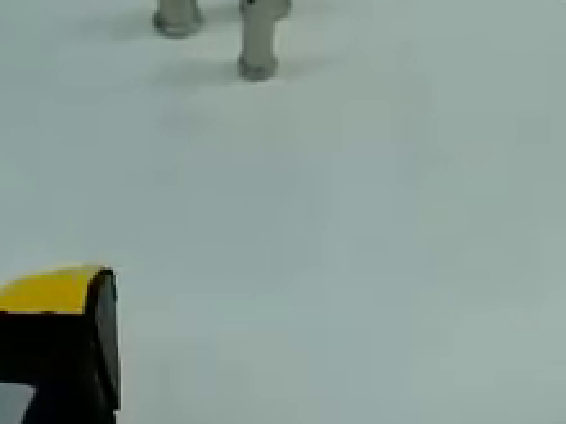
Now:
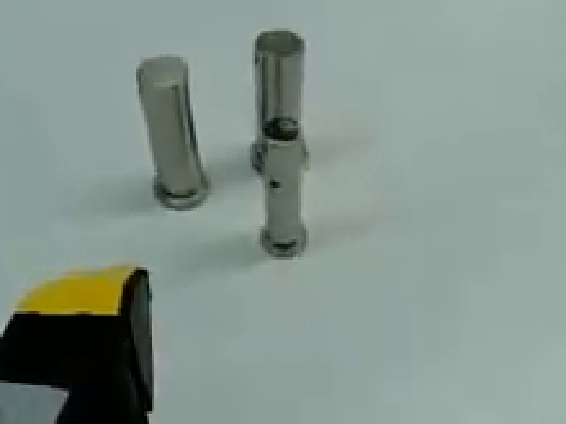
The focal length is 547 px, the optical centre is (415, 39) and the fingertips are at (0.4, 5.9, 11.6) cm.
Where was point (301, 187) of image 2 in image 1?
[276, 25]
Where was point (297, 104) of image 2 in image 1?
out of view
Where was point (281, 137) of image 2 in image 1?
out of view
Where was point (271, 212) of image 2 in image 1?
[247, 38]
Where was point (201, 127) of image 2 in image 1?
out of view
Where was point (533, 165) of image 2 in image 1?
[492, 45]
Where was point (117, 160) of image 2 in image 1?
[120, 0]
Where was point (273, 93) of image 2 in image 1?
out of view
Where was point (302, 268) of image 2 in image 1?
[271, 90]
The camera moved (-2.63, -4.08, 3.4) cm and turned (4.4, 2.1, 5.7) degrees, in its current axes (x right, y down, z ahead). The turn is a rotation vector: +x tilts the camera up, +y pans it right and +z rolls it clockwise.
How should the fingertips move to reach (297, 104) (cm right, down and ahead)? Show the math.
Same point in image 1: out of view, so can't triangulate
Depth ≈ 22.0 cm
Right of the camera ≈ -4.9 cm
Down from the camera ≈ 2.7 cm
From the fingertips = (right, down, depth) - fingertips = (-4.9, 2.7, 22.0) - (0.4, 5.9, 11.6) = (-5.3, -3.2, 10.4) cm
Between the fingers? no
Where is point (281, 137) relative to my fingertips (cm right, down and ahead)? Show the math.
Same point in image 1: out of view, so can't triangulate
Depth ≈ 16.9 cm
Right of the camera ≈ -4.3 cm
Down from the camera ≈ 3.1 cm
From the fingertips = (right, down, depth) - fingertips = (-4.3, 3.1, 16.9) - (0.4, 5.9, 11.6) = (-4.7, -2.8, 5.3) cm
Between the fingers? no
